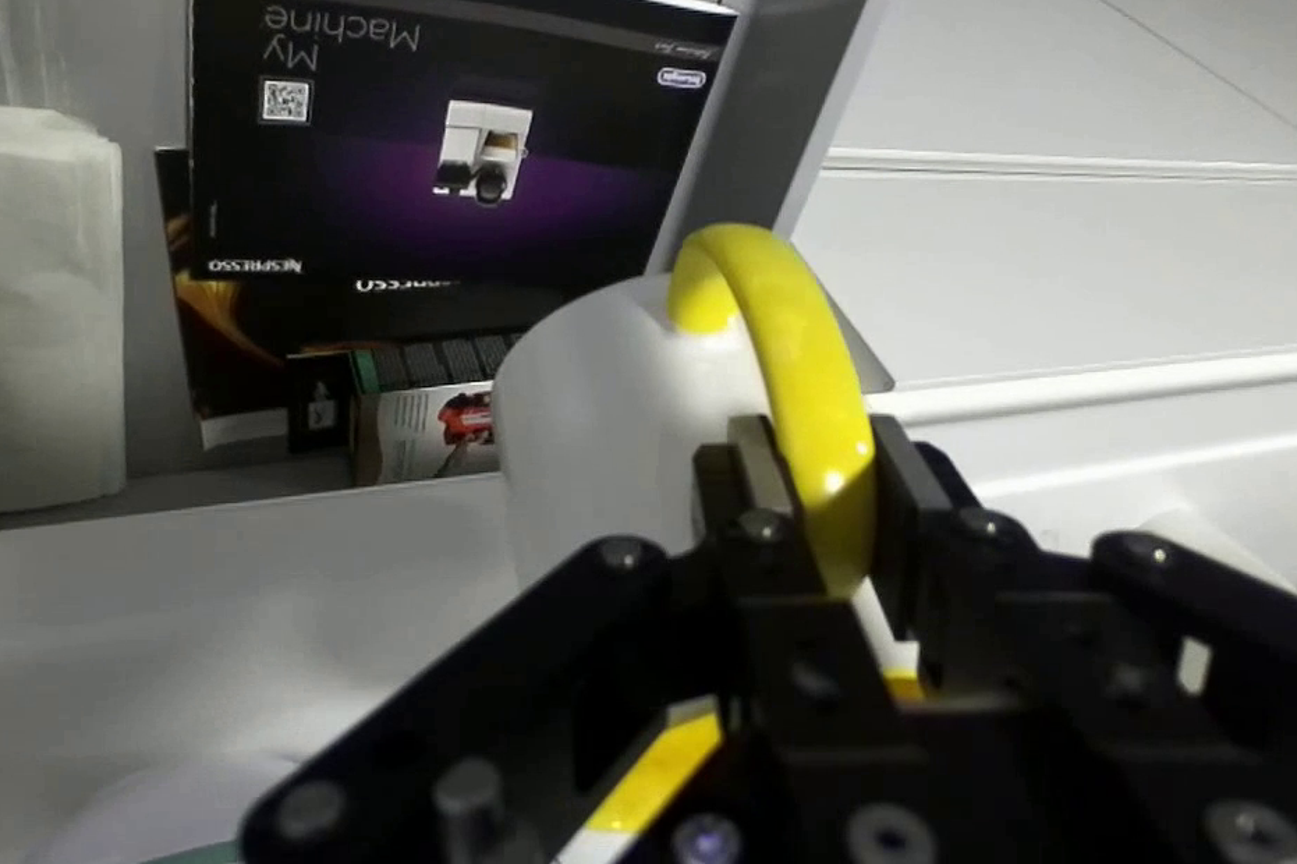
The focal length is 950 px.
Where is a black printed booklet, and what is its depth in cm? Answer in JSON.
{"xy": [449, 102], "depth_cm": 38.3}
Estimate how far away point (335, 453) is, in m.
0.503
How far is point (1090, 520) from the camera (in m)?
0.417
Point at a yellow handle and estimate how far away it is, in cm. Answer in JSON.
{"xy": [740, 276], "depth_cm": 17.3}
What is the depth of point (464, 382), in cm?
45.6
